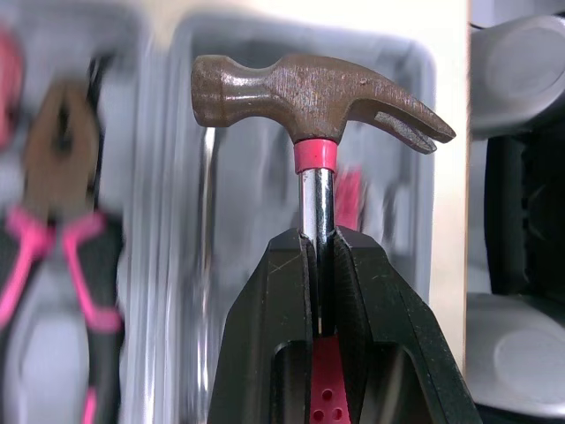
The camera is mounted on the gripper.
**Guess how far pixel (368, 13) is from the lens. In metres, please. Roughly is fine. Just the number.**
0.18

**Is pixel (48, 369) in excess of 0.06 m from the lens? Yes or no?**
yes

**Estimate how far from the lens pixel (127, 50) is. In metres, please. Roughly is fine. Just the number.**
0.15

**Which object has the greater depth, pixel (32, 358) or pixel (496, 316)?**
pixel (496, 316)

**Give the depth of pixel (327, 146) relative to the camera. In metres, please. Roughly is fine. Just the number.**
0.09

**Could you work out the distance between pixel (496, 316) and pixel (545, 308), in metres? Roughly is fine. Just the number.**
0.03

